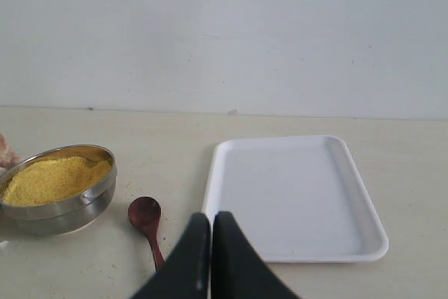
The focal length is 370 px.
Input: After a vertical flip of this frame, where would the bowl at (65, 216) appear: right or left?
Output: left
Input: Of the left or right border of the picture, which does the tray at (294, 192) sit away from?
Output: left
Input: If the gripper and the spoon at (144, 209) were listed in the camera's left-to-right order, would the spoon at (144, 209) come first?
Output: yes
